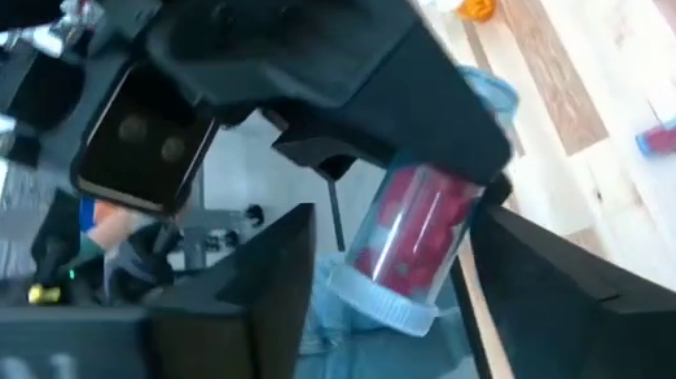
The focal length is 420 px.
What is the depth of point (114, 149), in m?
0.127
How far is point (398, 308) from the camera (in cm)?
9.2
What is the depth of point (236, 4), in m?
0.100
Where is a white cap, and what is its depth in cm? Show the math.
Position in the image: (377, 302)
Opposite edges: (329, 278), (431, 325)
Span in the image = sqrt((431 - 329)**2 + (325 - 278)**2) = 112 px
Physical span ~ 2.5 cm
Depth = focal length * physical span / span in the image = 420 * 2.5 / 112 = 9.4 cm
